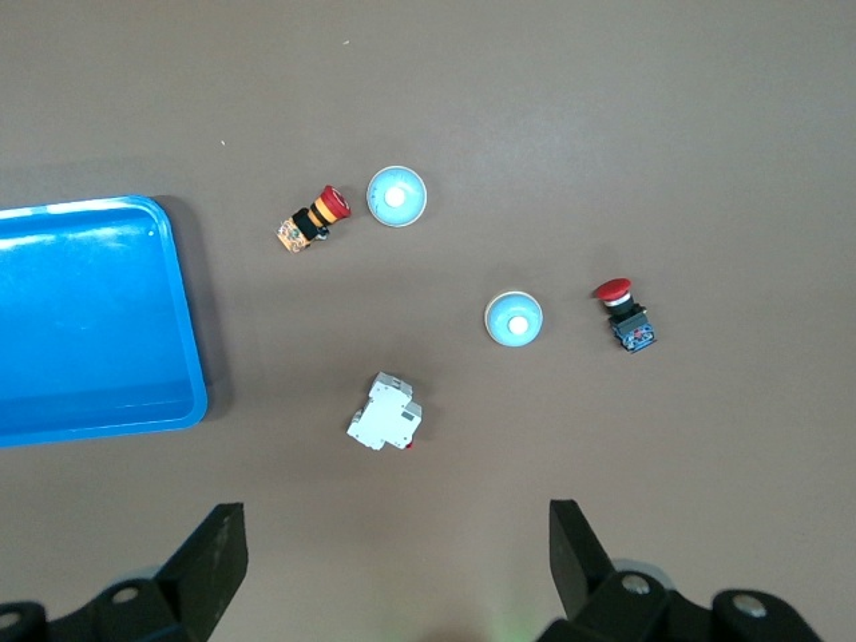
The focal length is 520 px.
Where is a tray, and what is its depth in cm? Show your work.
Location: (99, 357)
Endpoints: (80, 202), (105, 436)
Apparent span = √((105 − 80)² + (436 − 202)²) = 235 px
Real span ≈ 26.7 cm
Distance from the camera = focal length × real span / apparent span = 520 × 26.7 / 235 = 59.1 cm
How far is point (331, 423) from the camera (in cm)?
62.4
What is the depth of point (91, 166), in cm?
55.7
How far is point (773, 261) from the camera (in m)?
0.57
